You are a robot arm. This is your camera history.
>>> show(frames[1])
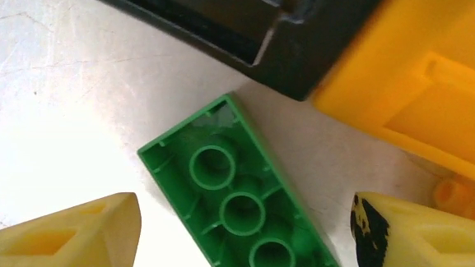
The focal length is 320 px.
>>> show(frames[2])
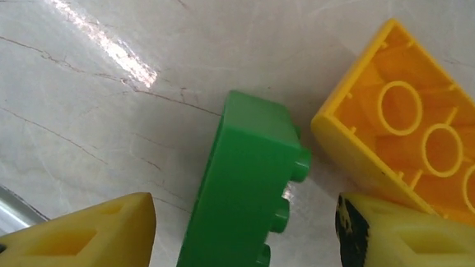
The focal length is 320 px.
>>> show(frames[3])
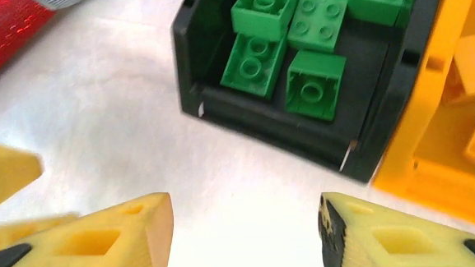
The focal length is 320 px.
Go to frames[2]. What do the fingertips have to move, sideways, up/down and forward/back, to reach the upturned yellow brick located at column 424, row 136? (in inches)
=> 1.8 to the right, then 1.0 up, then 0.0 back
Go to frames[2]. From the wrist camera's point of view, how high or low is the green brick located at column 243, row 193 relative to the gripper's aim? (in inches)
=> 0.7 up
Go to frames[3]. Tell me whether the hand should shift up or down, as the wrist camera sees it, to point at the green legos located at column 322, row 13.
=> up
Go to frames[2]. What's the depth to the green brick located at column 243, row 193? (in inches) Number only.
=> 2.9
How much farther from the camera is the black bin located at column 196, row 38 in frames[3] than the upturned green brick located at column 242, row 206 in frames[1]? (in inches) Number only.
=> 3.4
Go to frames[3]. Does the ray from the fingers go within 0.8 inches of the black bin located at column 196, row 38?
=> nope
